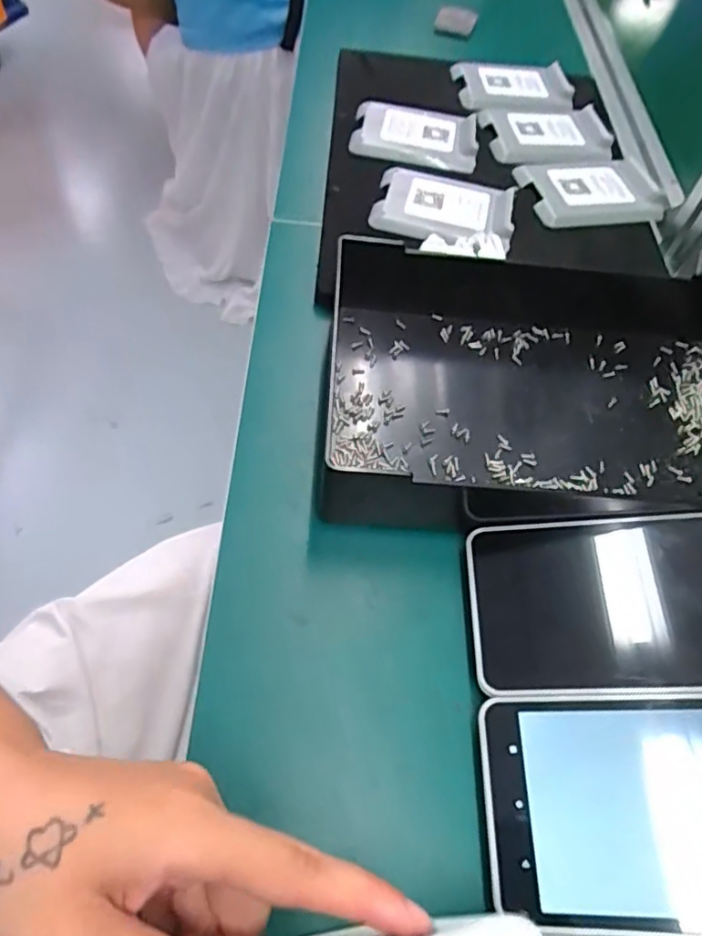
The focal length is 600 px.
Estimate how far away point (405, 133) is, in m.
0.485
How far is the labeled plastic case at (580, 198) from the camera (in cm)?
47.6
